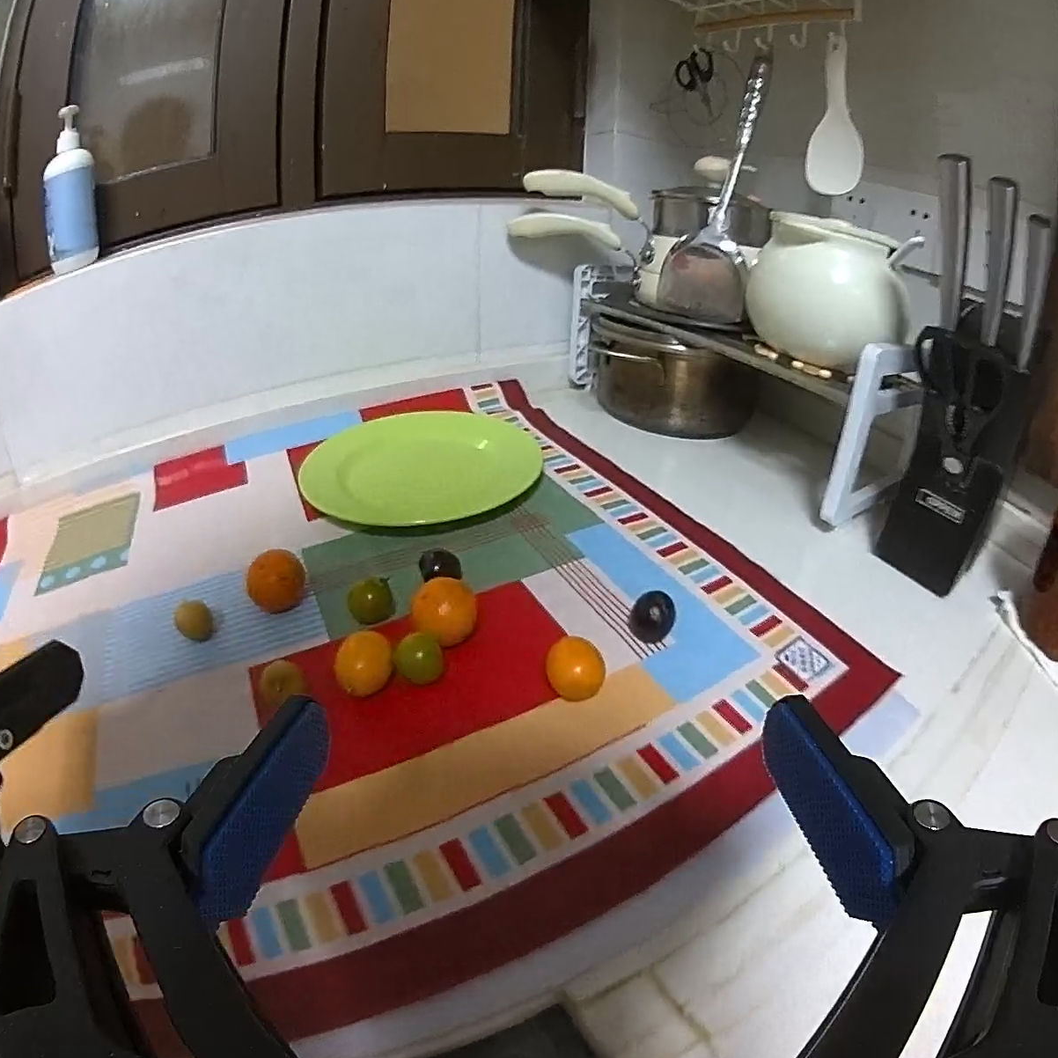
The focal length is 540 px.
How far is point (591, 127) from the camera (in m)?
0.568
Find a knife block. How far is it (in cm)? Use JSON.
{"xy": [941, 510], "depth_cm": 34.0}
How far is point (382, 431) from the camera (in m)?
0.524
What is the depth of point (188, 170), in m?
0.383
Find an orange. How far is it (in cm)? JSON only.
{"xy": [574, 662], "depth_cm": 27.1}
